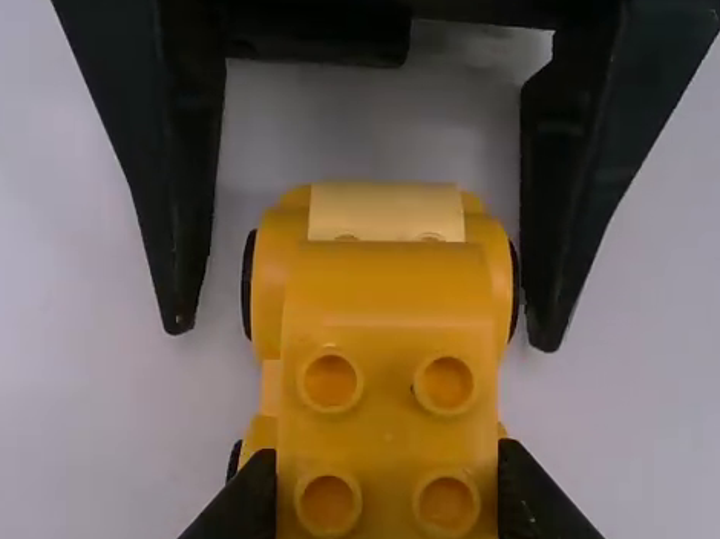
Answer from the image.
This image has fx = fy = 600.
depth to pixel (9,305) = 15.2 cm
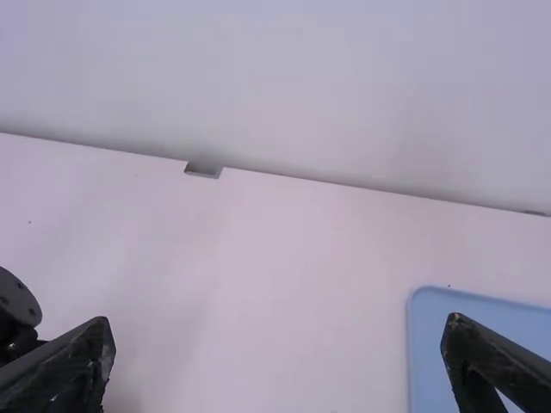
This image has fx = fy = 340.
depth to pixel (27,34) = 50.5 cm
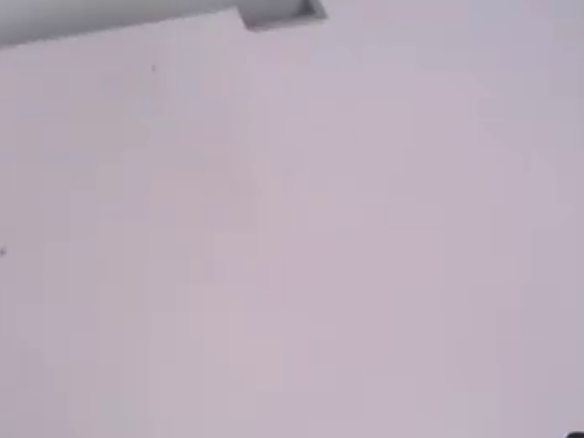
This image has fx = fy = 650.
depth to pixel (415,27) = 51.4 cm
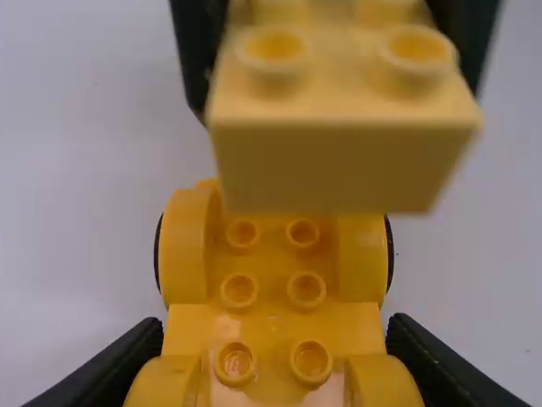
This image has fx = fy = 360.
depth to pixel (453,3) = 5.1 cm
